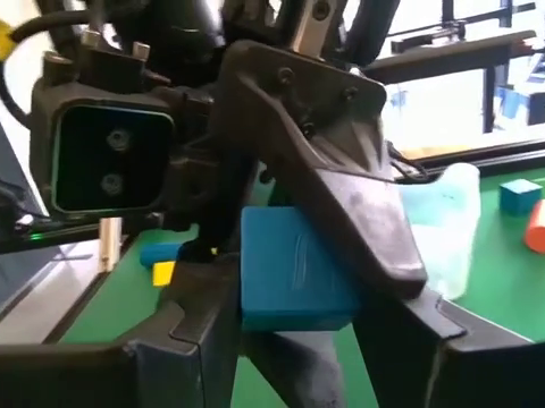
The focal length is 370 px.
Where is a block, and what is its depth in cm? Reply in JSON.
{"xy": [292, 278], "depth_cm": 9.4}
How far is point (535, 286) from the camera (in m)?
0.326
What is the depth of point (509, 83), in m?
2.838
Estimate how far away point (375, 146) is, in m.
0.125
